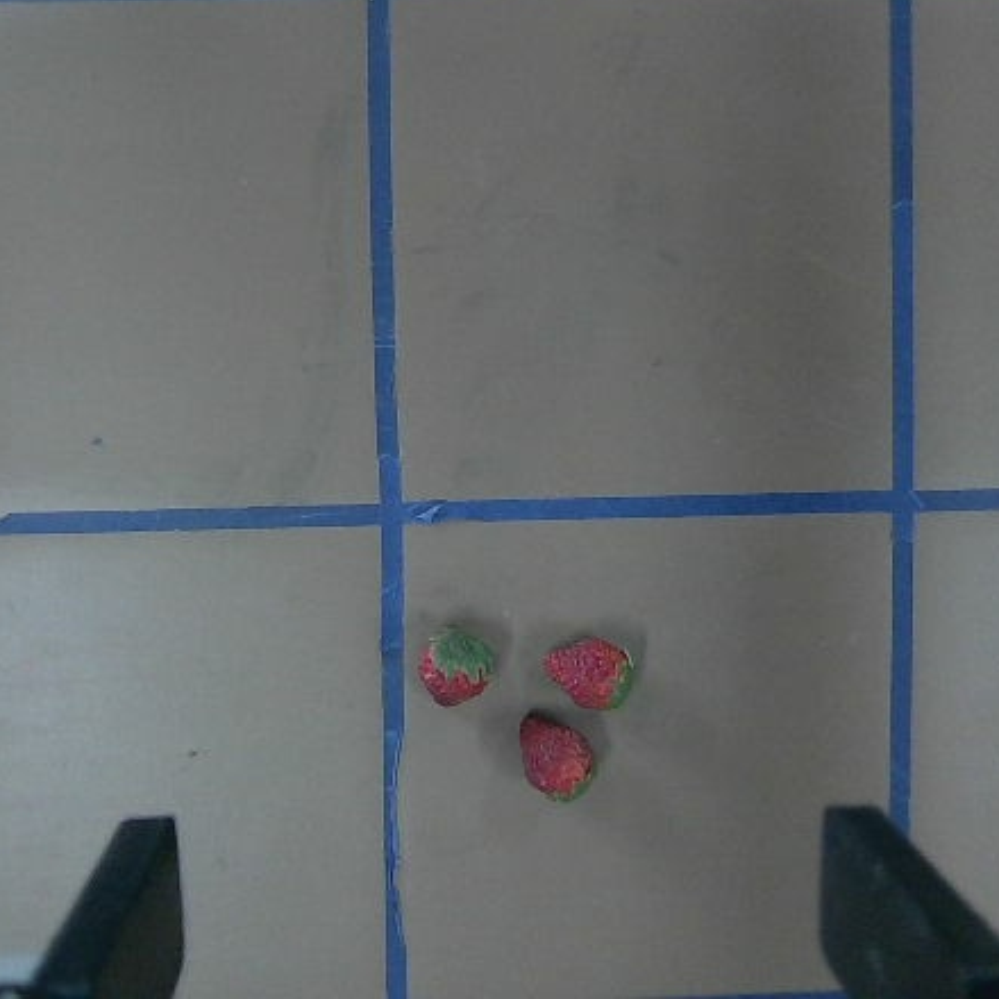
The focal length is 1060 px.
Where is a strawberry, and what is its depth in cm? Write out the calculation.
Pixel: (589, 668)
Endpoints: (567, 645), (624, 701)
Size in the image = √((624 - 567)² + (701 - 645)²) = 80 px
Real size ≈ 3.4 cm
Distance from the camera = focal length × real size / size in the image = 1060 × 3.4 / 80 = 45.0 cm
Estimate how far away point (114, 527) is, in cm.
48.0
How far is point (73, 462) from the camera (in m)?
0.48
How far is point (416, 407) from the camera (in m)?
0.48
